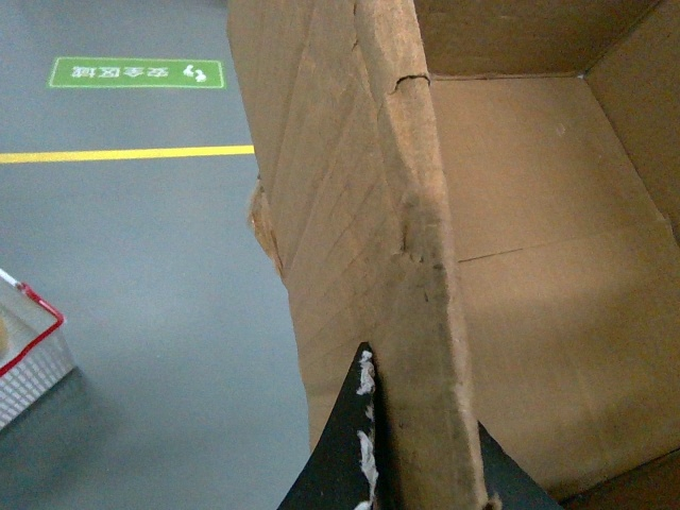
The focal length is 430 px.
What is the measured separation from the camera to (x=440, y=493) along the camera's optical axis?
66 mm

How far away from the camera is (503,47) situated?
30.5 cm

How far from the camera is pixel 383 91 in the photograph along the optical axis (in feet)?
0.242

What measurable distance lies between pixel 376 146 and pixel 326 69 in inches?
1.25

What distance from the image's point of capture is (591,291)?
29.6cm

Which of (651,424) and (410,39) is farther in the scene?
(651,424)

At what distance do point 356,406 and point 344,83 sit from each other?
2.50 inches

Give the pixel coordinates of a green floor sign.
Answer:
(139,72)

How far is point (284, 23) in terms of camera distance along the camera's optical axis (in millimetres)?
126

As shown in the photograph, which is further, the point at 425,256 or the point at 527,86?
the point at 527,86

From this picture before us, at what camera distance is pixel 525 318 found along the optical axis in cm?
27.5

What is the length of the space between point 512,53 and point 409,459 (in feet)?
1.071

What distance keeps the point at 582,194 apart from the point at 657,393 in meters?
0.146

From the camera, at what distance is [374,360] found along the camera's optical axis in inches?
3.39

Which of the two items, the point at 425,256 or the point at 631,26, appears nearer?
the point at 425,256

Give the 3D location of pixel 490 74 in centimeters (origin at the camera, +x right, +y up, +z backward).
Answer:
(11.0, 14.9, -33.4)

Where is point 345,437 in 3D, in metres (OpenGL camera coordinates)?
(-0.001, -0.027, -0.066)

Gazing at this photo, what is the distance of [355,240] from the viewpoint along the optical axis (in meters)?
0.095
